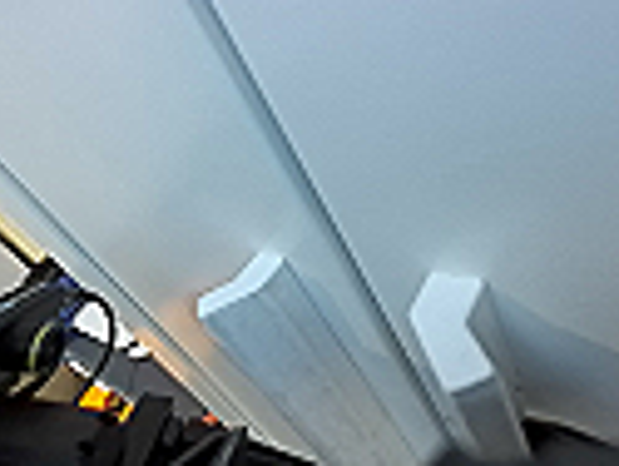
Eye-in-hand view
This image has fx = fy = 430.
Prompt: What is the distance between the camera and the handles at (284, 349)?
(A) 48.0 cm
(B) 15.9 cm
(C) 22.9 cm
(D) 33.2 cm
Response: B

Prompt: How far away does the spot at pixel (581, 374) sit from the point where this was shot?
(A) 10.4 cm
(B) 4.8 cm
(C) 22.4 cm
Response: A

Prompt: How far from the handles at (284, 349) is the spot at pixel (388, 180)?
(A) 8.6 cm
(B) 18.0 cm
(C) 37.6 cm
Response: A

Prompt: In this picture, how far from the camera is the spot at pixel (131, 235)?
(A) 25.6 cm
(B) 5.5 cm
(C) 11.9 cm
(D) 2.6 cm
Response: A

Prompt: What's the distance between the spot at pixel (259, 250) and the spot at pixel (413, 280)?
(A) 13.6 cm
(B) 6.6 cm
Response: B

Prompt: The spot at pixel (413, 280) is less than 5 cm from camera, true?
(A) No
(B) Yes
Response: A

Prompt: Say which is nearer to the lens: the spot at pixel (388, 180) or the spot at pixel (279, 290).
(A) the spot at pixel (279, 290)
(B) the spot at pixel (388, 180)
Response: B

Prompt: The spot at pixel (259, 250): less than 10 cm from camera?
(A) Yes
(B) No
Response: B

